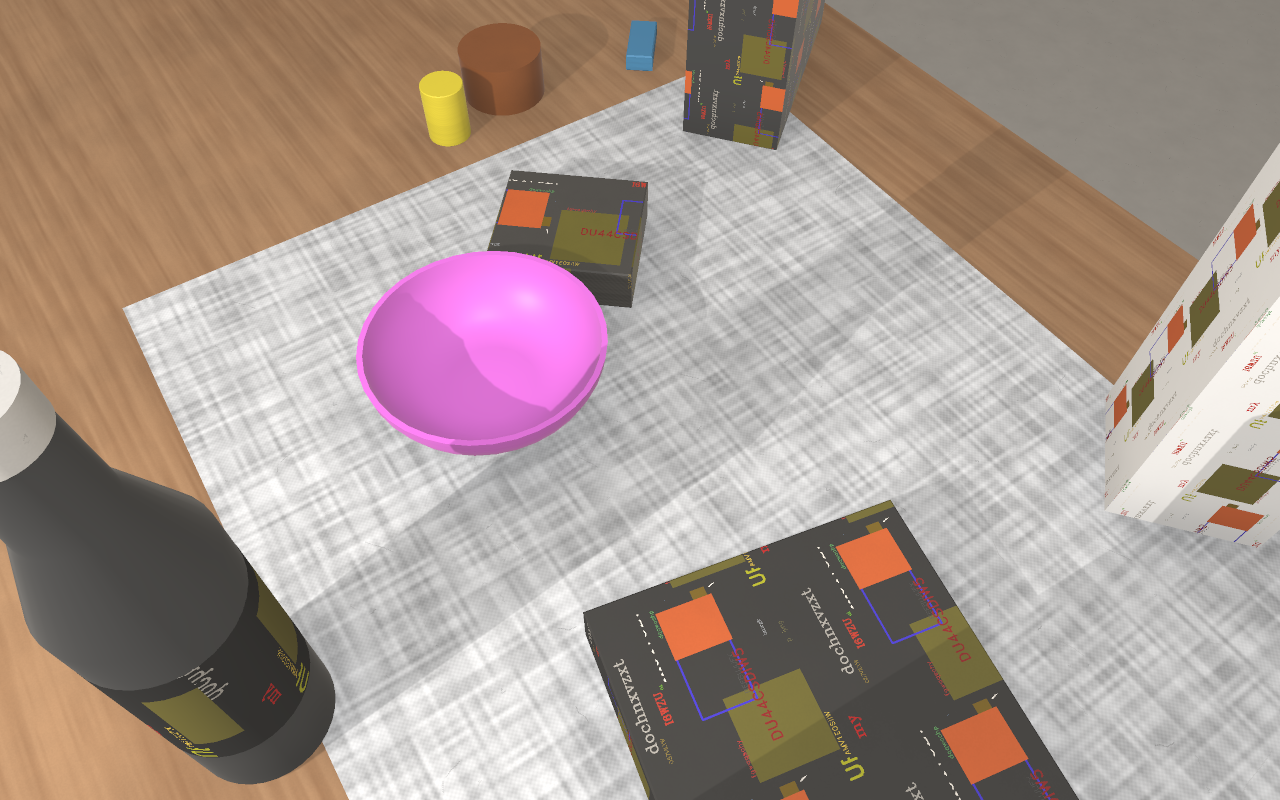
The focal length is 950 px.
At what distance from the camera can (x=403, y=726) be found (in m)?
0.407

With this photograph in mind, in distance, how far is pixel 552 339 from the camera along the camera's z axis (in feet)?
1.707

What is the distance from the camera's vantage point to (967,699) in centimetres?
38.8

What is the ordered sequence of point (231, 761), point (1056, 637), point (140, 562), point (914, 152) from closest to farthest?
point (140, 562) → point (231, 761) → point (1056, 637) → point (914, 152)

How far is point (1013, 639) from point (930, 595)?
5.1 cm

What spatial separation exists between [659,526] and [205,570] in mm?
223

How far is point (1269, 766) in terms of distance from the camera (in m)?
0.398

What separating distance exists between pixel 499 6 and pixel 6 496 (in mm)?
589

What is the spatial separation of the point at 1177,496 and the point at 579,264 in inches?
12.55

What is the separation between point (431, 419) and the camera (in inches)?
19.33

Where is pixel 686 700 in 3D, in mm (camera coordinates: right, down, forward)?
(19, 122, 387)

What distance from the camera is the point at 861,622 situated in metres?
0.407

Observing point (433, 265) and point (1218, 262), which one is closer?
point (1218, 262)

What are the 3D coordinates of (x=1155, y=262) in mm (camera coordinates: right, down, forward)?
(308, -82, 571)

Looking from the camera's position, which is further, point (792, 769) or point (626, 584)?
point (626, 584)

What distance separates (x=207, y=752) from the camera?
0.355 m

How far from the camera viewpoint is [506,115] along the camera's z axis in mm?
649

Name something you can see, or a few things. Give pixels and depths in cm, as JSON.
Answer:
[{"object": "box", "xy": [577, 228], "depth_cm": 54.3}, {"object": "cylinder", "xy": [501, 68], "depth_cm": 62.3}]
